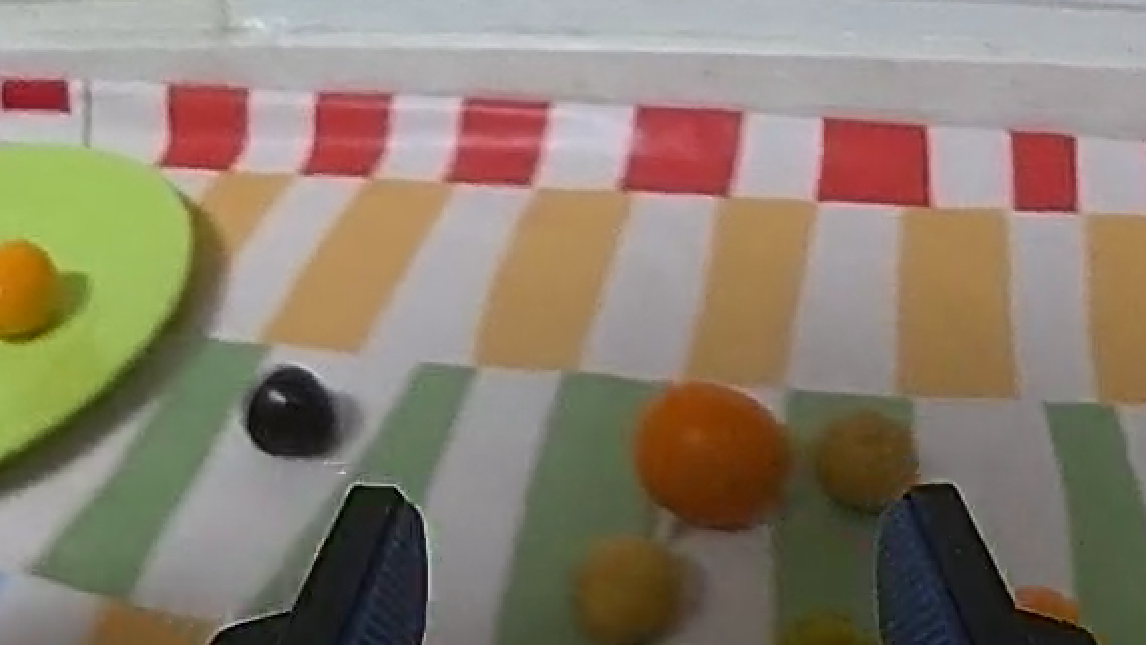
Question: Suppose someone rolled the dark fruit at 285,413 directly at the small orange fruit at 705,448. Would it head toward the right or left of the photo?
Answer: Right.

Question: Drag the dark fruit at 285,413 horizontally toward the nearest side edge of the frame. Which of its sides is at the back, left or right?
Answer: Right.

